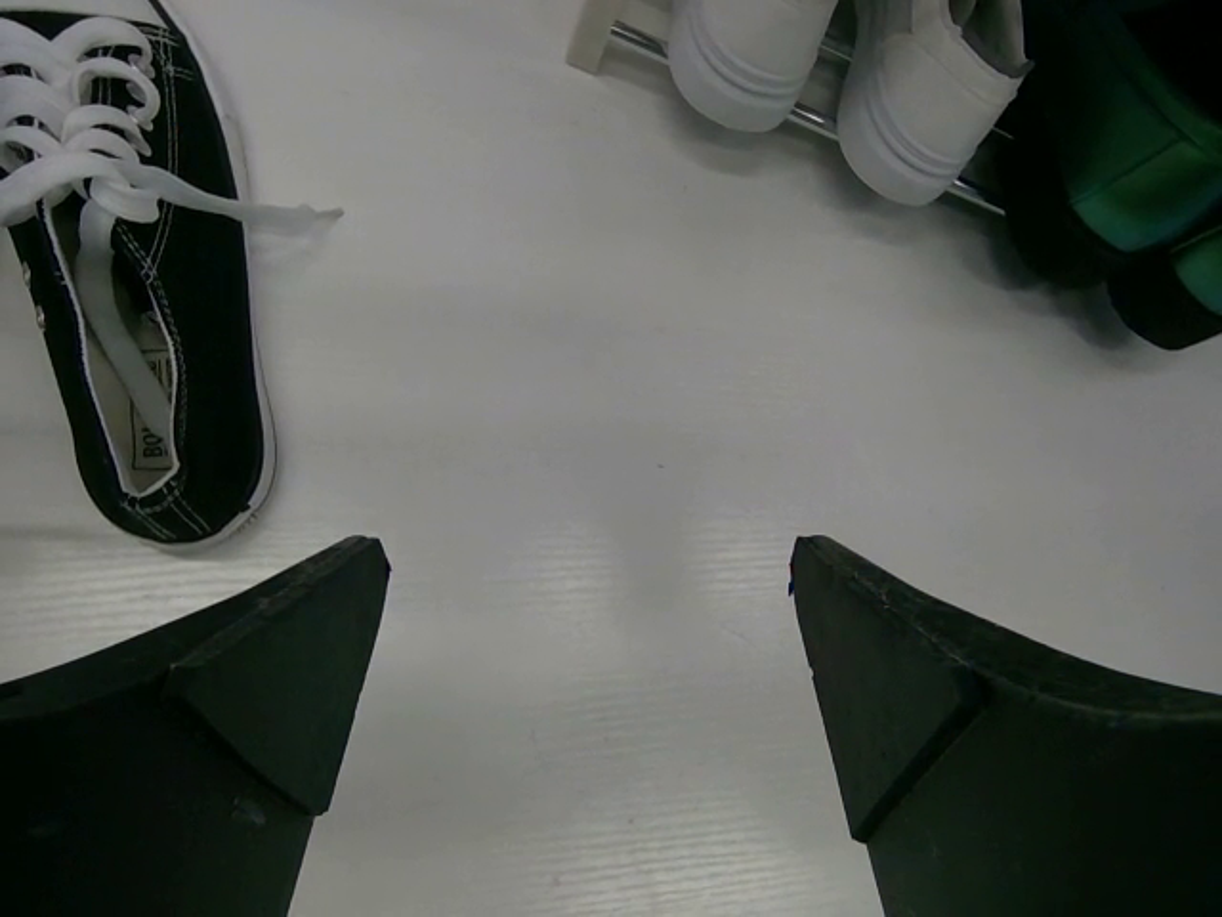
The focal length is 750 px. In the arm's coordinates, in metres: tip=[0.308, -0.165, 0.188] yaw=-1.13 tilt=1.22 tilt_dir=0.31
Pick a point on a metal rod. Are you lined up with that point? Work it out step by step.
Metal rod: at (625, 37)
Spot straight below the gripper: (469, 632)
Offset right in the picture ≈ 0.059 m
Offset up in the picture ≈ 0.293 m
Picture right, in the arm's axes = (cos(yaw), sin(yaw)) = (cos(-1.13), sin(-1.13)) = (0.427, -0.904)
Picture up, in the arm's axes = (-sin(yaw), cos(yaw)) = (0.904, 0.427)
Move = offset right × picture right + offset up × picture up = 0.059 × (0.427, -0.904) + 0.293 × (0.904, 0.427) = (0.290, 0.072) m
Goal = tip + move = (0.308, -0.165) + (0.290, 0.072) = (0.598, -0.093) m
Distance to move = √(0.290² + 0.072²) = 0.299 m
Lined up (within 0.02 m)? 0.299 ≥ 0.02, so no
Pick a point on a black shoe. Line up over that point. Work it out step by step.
Black shoe: at (121, 153)
Spot straight below the gripper: (469, 632)
Offset right in the picture ≈ -0.128 m
Offset up in the picture ≈ 0.140 m
Picture right, in the arm's axes = (cos(yaw), sin(yaw)) = (cos(-1.13), sin(-1.13)) = (0.427, -0.904)
Picture up, in the arm's axes = (-sin(yaw), cos(yaw)) = (0.904, 0.427)
Move = offset right × picture right + offset up × picture up = -0.128 × (0.427, -0.904) + 0.140 × (0.904, 0.427) = (0.072, 0.175) m
Goal = tip + move = (0.308, -0.165) + (0.072, 0.175) = (0.380, 0.010) m
Distance to move = √(0.072² + 0.175²) = 0.189 m
Already lined up (within 0.02 m)? 0.189 ≥ 0.02, so no
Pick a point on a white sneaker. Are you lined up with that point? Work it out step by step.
White sneaker: at (940, 67)
Spot straight below the gripper: (469, 632)
Offset right in the picture ≈ 0.189 m
Offset up in the picture ≈ 0.249 m
Picture right, in the arm's axes = (cos(yaw), sin(yaw)) = (cos(-1.13), sin(-1.13)) = (0.427, -0.904)
Picture up, in the arm's axes = (-sin(yaw), cos(yaw)) = (0.904, 0.427)
Move = offset right × picture right + offset up × picture up = 0.189 × (0.427, -0.904) + 0.249 × (0.904, 0.427) = (0.306, -0.065) m
Goal = tip + move = (0.308, -0.165) + (0.306, -0.065) = (0.614, -0.230) m
Distance to move = √(0.306² + (-0.065)²) = 0.313 m
Lined up (within 0.02 m)? 0.313 ≥ 0.02, so no
